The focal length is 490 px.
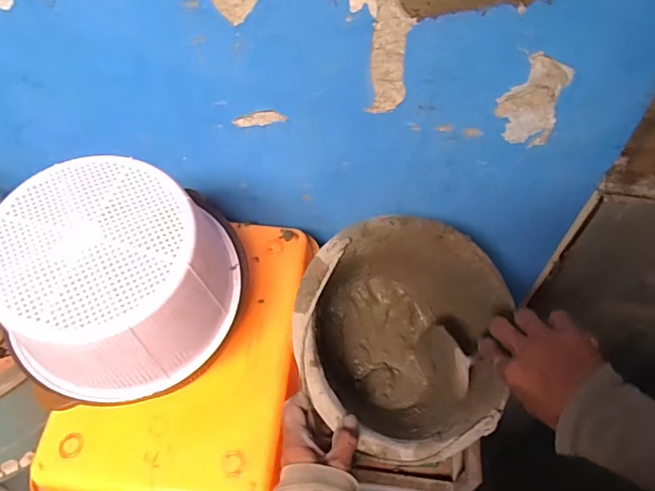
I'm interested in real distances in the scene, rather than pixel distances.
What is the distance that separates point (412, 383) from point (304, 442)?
0.699 ft

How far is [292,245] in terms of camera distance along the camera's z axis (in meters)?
0.620

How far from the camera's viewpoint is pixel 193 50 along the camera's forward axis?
52.2 cm

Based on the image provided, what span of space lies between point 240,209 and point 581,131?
1.424ft

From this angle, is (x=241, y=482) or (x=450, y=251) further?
(x=450, y=251)

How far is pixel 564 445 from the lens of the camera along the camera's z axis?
0.415 meters

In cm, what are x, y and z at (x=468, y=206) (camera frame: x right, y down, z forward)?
(18.6, -5.2, 65.4)

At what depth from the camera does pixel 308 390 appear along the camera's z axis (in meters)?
0.487

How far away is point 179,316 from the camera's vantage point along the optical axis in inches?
15.55

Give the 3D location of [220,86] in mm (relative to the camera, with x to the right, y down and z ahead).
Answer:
(-120, -180, 557)

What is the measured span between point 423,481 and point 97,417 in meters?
0.367

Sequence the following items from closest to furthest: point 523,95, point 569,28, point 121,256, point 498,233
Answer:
point 121,256, point 569,28, point 523,95, point 498,233

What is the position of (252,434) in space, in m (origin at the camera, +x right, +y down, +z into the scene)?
(-0.075, 0.191, 0.497)

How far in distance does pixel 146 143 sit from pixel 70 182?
0.742 feet

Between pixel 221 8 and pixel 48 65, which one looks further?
pixel 48 65

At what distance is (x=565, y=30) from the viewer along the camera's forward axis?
1.523 ft

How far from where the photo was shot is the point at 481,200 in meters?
0.645

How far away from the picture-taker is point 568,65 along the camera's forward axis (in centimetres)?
48.8

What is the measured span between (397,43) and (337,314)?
13.06 inches

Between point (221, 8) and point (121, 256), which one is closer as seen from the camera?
point (121, 256)

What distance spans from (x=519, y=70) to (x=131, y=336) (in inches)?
17.46

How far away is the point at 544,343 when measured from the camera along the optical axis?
42.3cm

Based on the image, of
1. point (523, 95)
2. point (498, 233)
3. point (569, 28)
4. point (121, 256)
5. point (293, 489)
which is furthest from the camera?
point (498, 233)
